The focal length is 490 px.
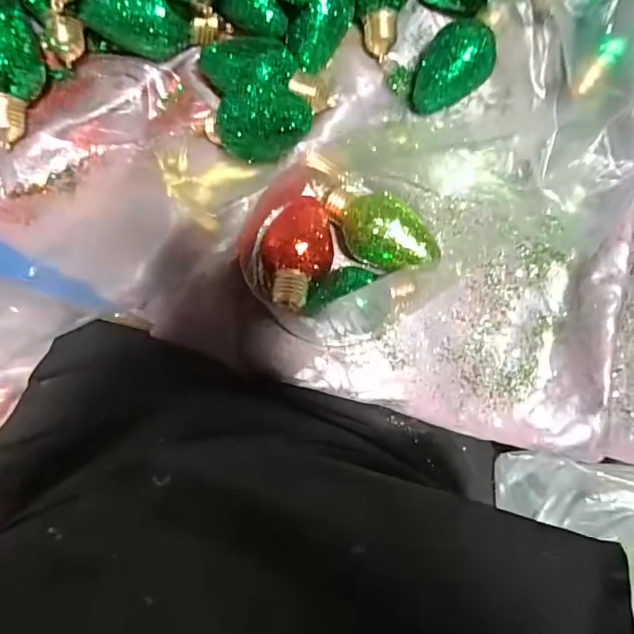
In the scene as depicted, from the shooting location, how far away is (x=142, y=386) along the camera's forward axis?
0.344 metres

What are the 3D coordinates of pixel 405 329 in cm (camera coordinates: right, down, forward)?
(7.1, 1.1, 39.7)

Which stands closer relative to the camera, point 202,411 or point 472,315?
point 202,411

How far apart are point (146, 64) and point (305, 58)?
122 mm

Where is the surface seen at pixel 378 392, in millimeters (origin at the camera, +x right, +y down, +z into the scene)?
(48, 60, 388)

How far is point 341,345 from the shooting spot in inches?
15.20

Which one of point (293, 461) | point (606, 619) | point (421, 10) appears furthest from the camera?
point (421, 10)

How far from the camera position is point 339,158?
39.1 cm

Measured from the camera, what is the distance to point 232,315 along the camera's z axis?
13.93 inches

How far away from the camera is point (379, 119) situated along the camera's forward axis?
0.398 metres

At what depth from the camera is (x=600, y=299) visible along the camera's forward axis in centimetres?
40.2

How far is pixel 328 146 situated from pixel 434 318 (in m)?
0.160

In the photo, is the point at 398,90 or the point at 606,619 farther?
the point at 398,90

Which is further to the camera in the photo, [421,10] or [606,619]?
[421,10]

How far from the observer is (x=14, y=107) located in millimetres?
343

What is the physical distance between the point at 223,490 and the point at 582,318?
333mm

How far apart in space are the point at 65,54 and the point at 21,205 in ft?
0.373

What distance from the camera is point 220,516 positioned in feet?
0.626

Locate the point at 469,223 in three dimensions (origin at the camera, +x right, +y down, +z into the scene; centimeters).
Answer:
(12.8, -7.8, 41.7)

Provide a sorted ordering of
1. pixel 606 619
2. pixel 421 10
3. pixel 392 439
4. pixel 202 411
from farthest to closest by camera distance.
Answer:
pixel 421 10
pixel 392 439
pixel 202 411
pixel 606 619

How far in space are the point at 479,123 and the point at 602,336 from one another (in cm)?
20.2

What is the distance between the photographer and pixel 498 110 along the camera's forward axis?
425 mm

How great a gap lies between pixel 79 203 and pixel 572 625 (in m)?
0.382
